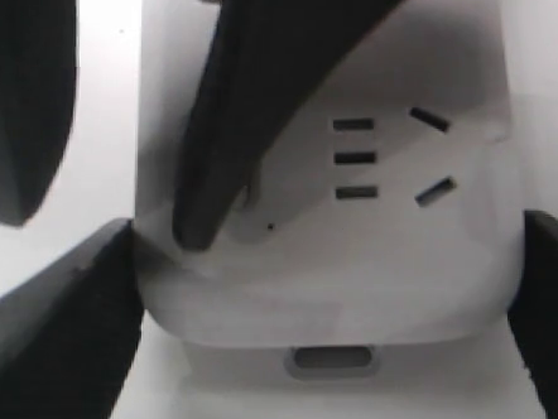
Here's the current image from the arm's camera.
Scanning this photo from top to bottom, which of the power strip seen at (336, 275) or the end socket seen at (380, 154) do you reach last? The power strip
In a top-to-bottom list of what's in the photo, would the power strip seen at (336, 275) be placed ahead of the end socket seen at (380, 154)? No
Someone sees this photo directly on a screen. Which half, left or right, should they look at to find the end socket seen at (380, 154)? Right
